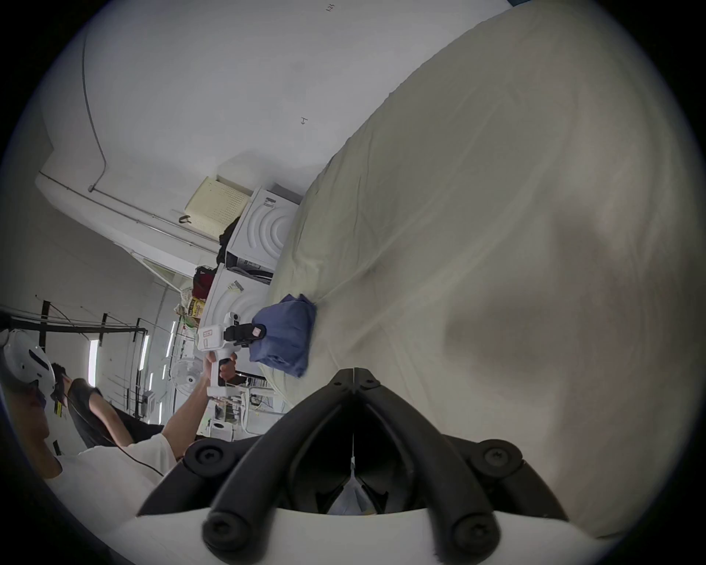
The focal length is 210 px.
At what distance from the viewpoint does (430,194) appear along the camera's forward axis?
23.3 cm

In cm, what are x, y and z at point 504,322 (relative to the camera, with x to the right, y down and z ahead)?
(10.6, 2.8, 12.0)

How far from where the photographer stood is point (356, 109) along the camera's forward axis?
81.7 centimetres

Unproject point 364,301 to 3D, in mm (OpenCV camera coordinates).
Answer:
(15, 24, 281)

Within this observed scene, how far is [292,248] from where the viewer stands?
88.8cm

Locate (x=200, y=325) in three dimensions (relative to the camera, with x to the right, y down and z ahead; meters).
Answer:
(-0.874, 0.243, 0.978)

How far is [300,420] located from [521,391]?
0.129 metres

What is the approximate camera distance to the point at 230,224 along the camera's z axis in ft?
4.340

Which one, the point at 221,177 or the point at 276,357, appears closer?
the point at 276,357

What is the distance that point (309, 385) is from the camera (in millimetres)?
332

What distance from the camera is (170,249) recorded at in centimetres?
154.6

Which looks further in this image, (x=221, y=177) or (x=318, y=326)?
(x=221, y=177)

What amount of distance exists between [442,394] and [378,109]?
961 mm

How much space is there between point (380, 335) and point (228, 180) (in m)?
1.884

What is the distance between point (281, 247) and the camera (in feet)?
4.377

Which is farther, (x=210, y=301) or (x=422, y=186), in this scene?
(x=210, y=301)

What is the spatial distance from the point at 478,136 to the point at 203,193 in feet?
5.899

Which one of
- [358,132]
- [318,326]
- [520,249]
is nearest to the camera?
[520,249]

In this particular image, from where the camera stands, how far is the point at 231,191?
1.423 metres

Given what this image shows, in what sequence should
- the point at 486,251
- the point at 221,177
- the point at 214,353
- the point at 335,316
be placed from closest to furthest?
the point at 486,251, the point at 335,316, the point at 214,353, the point at 221,177

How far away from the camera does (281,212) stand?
1.381 m

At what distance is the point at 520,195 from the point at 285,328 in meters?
0.432

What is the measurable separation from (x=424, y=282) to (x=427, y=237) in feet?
0.174
